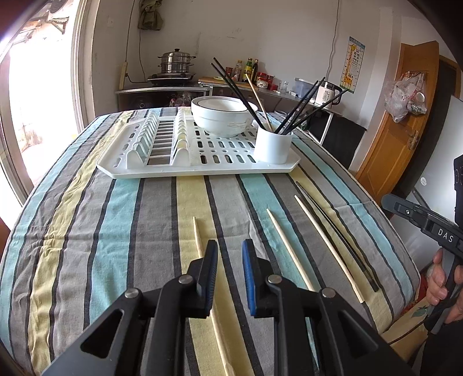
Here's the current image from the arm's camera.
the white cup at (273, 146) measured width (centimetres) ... 6.5
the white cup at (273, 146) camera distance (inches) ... 11.9
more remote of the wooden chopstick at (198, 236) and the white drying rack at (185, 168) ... white drying rack
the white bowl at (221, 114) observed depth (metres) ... 0.322
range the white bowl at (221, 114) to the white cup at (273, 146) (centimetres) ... 12.0
